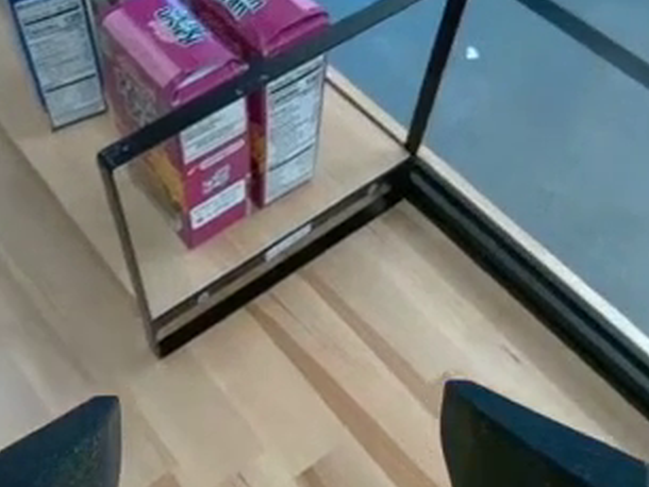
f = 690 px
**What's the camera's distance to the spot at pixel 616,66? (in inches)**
Its depth is about 74.3 inches.

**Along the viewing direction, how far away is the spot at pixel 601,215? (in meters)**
About 1.609 meters.

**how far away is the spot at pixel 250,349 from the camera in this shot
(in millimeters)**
418 millimeters.

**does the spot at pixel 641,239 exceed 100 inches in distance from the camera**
No

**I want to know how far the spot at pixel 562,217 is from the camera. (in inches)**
62.8 inches.

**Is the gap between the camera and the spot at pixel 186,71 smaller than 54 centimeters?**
Yes

